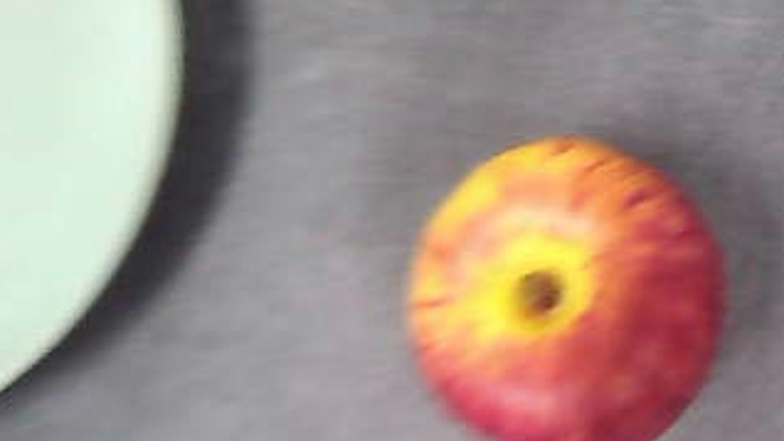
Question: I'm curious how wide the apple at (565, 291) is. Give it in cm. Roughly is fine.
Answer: 7 cm wide.

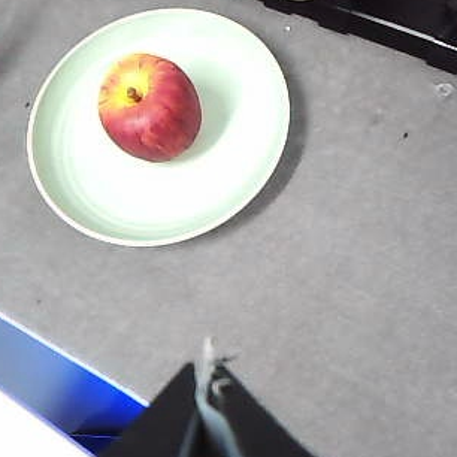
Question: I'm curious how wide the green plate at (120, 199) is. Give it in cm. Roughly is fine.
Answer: 20 cm wide.

